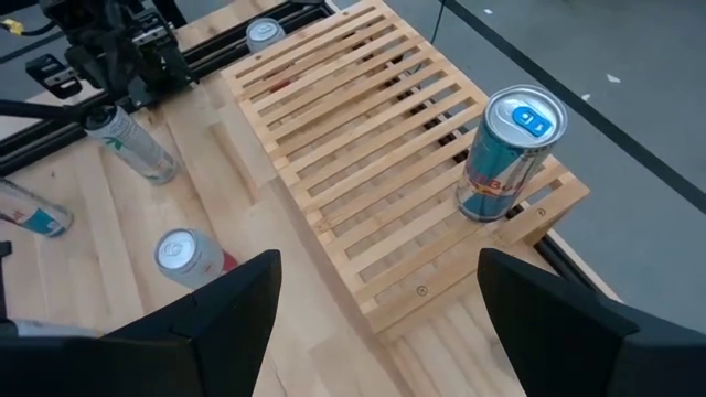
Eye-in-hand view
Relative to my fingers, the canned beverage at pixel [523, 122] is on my right.
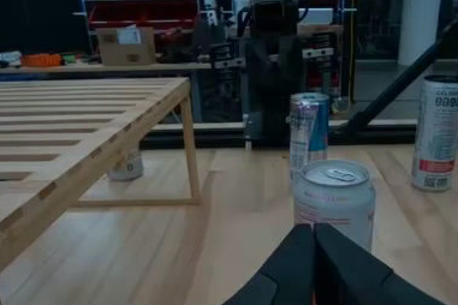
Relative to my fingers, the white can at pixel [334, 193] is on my right.
